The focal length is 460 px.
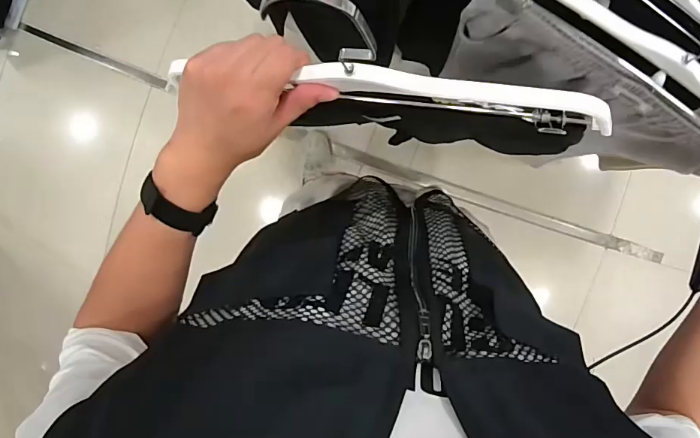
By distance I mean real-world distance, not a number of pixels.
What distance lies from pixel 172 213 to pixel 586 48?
35.9cm

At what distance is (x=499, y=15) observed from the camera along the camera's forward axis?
353 mm

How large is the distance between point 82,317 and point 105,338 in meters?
0.05

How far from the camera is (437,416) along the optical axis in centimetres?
23.9

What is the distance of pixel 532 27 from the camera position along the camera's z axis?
342mm

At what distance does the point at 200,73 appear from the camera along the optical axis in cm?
30.4

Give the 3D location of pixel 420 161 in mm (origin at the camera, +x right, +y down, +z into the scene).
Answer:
(234, -190, 1520)

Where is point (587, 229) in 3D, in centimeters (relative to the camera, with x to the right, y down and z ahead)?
(84.8, 6.8, 151.5)

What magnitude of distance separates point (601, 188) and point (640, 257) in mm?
359

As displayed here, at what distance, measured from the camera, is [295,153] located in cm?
141.4

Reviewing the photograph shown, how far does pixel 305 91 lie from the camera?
30.6 centimetres

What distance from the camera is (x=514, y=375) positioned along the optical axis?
0.27m

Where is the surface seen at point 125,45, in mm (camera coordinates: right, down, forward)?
(-824, -580, 1435)

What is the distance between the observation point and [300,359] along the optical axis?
257mm

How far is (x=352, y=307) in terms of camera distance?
1.028 ft
